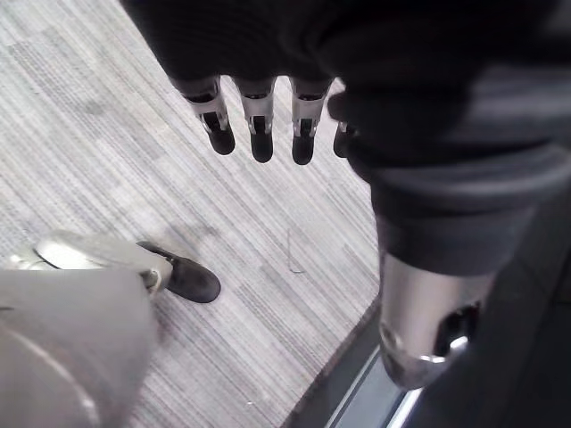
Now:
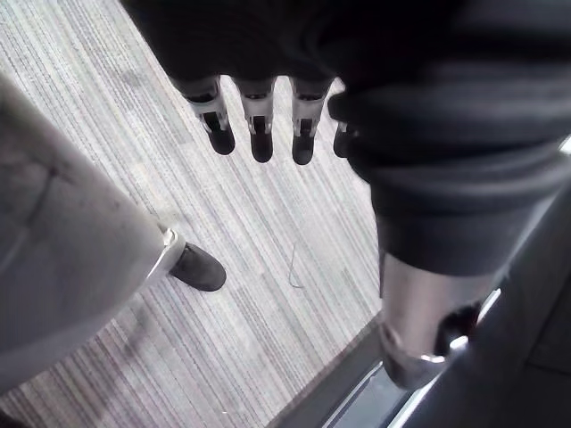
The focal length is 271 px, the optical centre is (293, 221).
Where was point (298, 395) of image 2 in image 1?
[319, 374]
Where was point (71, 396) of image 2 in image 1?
hidden
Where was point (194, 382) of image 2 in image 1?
[215, 380]
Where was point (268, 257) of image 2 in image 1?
[263, 249]
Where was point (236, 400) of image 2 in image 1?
[259, 390]
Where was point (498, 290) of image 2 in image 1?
hidden
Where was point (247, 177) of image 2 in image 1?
[227, 177]
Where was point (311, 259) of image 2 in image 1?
[308, 242]
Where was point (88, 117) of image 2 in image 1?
[62, 154]
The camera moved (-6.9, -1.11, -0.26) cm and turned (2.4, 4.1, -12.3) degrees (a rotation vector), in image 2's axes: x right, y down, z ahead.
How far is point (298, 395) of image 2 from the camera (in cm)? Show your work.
Match in image 1: (319, 374)
Lens distortion: small
Corrected for the turn = (319, 374) rotated by (-2.4, -4.1, 12.3) degrees = (265, 389)
Shift in x = 265 - 298 = -33 px
Pixels from centre = 265 - 293 = -28 px
Depth = (focal length × move right - pixels from centre × move ahead) / shift = (271 × (-6.9) - (-28) × (-0.26)) / (-33) = (-1869.9 - 7.28) / (-33) = -1877.18 / (-33) = 56.9 cm
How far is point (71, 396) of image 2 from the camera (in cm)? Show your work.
Match in image 1: hidden, so can't triangulate
Depth by eye ≈ 42.2 cm
